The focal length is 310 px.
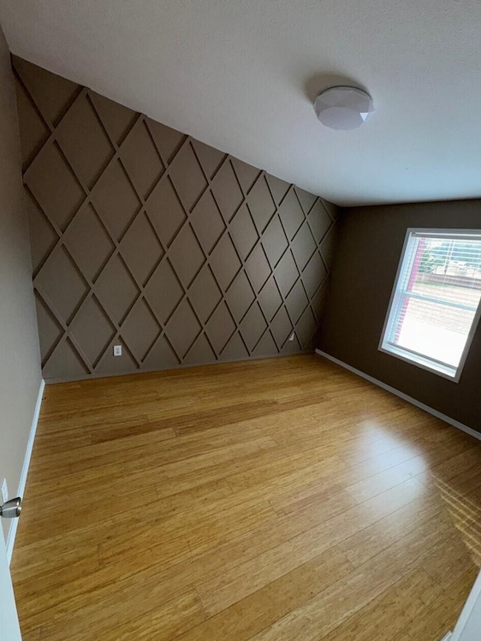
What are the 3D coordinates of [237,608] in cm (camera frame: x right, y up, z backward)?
(-1, -123, -131)

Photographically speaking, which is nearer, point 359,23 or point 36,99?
point 359,23

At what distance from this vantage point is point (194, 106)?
8.14ft

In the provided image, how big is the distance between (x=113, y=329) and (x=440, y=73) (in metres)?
3.03

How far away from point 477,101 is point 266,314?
2770 millimetres

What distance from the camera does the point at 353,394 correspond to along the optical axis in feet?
11.2

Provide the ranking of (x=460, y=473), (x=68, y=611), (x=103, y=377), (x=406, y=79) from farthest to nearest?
(x=103, y=377) > (x=460, y=473) > (x=406, y=79) > (x=68, y=611)

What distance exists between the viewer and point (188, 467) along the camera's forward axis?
209cm

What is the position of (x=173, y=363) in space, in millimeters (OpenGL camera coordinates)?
(-765, -495, -3555)

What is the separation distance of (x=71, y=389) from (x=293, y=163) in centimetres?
304

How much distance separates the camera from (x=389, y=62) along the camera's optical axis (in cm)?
151

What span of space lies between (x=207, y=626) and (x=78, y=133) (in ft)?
11.0

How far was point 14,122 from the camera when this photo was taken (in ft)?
7.60

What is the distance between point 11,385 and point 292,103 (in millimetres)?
2429

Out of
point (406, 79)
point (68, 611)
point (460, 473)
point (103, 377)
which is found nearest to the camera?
point (68, 611)

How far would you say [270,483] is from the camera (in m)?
2.03

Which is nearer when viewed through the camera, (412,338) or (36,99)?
(36,99)

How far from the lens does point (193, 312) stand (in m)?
3.50

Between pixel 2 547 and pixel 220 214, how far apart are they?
3125 mm

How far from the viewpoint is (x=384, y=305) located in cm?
364

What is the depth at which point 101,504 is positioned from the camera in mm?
1750

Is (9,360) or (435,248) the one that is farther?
(435,248)

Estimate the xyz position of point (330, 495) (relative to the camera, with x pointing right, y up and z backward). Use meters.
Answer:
(0.58, -1.13, -1.98)
